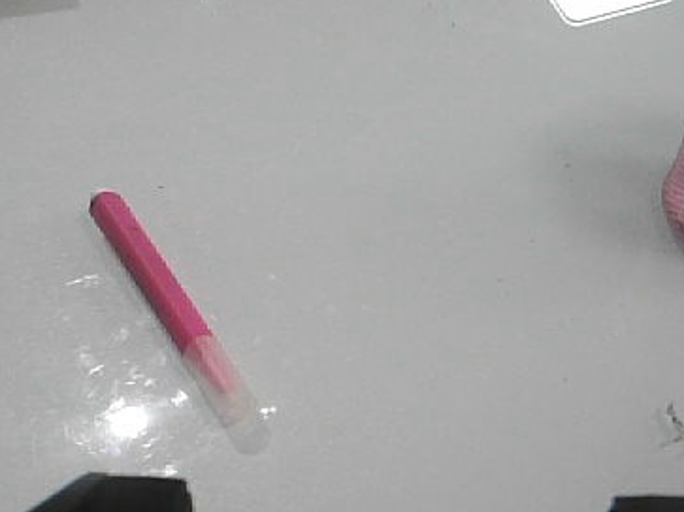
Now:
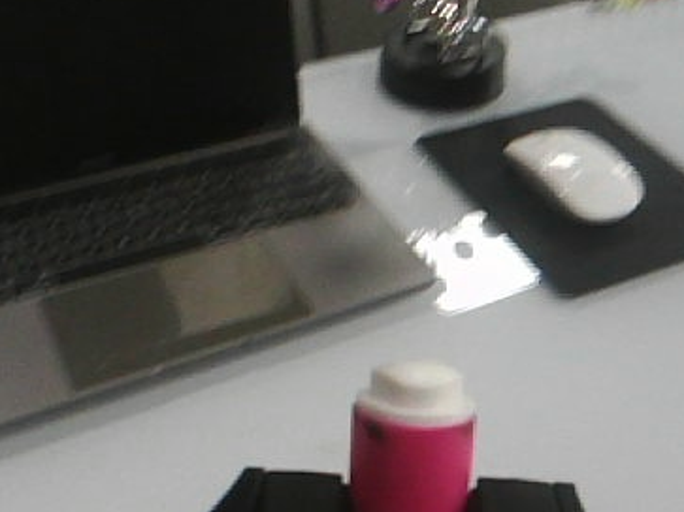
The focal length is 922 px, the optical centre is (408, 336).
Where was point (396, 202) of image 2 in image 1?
out of view
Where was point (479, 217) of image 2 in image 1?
out of view
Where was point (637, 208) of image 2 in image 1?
out of view
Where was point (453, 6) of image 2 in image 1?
out of view
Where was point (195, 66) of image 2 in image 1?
out of view
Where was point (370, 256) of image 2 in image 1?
out of view
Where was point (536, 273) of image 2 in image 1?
out of view
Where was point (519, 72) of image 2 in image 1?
out of view
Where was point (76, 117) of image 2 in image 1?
out of view
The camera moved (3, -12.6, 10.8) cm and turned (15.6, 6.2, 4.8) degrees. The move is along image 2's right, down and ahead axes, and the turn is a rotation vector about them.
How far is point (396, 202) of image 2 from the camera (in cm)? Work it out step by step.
In image 1: out of view, so can't triangulate
Depth by eye ≈ 64.1 cm
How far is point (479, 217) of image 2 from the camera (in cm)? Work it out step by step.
In image 1: out of view, so can't triangulate
Depth by eye ≈ 63.2 cm
